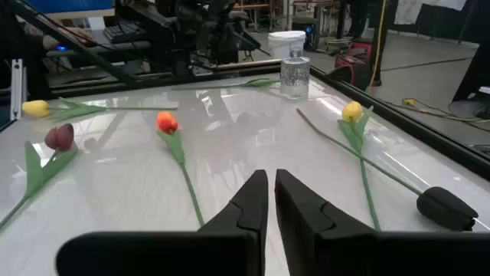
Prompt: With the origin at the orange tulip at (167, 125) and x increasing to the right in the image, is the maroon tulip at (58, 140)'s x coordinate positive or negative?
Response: negative

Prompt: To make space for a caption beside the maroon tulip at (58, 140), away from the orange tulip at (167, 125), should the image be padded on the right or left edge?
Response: left

